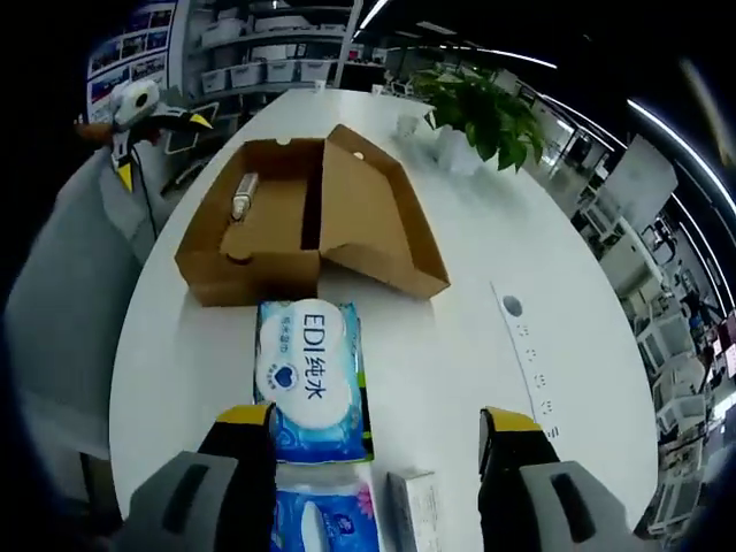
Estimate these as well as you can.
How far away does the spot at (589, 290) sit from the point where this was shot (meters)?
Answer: About 0.472 m.
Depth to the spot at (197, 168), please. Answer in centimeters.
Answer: About 157.5 cm.
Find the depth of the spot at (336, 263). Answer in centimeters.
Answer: About 32.0 cm.
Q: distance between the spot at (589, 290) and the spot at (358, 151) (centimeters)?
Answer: About 65.9 cm.
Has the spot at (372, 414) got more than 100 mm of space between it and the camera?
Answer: Yes.
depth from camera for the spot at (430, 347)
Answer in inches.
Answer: About 11.2 in.
